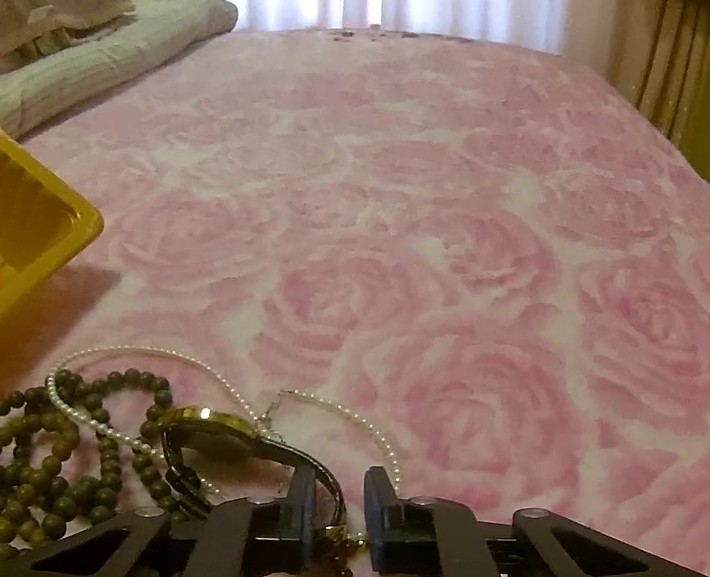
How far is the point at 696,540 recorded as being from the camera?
14.1 centimetres

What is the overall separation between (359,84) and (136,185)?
407 millimetres

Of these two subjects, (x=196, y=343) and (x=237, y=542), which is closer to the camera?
(x=237, y=542)

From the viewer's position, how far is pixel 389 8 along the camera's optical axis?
1.538 m

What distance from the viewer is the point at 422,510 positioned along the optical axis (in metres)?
0.090

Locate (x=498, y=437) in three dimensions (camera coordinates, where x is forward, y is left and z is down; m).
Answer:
(0.186, -0.057, 0.057)

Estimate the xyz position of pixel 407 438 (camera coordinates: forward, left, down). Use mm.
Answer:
(186, -21, 57)

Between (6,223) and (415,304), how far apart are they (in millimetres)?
249

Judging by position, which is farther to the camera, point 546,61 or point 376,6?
point 376,6

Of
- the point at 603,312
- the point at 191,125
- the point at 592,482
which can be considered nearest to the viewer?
the point at 592,482

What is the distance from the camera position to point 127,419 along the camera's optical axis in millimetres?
188

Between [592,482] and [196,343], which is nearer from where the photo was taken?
[592,482]

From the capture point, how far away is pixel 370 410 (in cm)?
19.8

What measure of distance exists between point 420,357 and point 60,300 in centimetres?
20.1

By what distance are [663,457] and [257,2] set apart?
1.869 metres

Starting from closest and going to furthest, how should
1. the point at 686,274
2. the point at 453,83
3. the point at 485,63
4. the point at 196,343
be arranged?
the point at 196,343 < the point at 686,274 < the point at 453,83 < the point at 485,63

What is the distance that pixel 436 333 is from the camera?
0.782 ft

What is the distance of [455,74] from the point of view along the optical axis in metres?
0.766

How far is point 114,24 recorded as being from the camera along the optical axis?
0.722 metres

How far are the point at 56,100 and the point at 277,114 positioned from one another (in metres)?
0.303

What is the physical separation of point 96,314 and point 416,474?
0.602ft

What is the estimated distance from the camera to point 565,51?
4.965 ft

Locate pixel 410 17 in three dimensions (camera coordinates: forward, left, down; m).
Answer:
(1.548, -0.191, -0.936)
